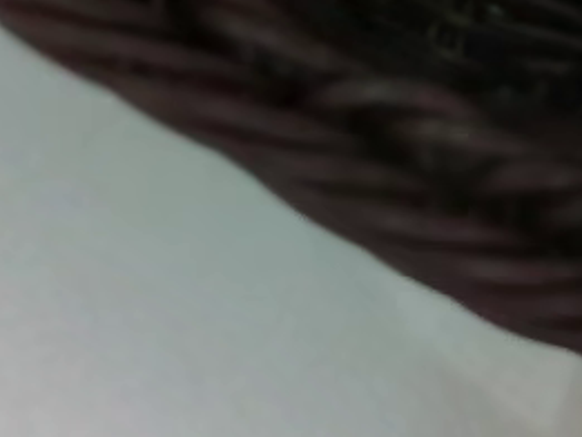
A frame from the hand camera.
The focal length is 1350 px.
[INFO] depth reading for point (415, 391) (millimetres): 240
[INFO] point (237, 273) camera range (millimetres): 243
[INFO] point (32, 337) depth (from camera) (millimetres): 242
[INFO] point (542, 54) camera range (millimetres): 233
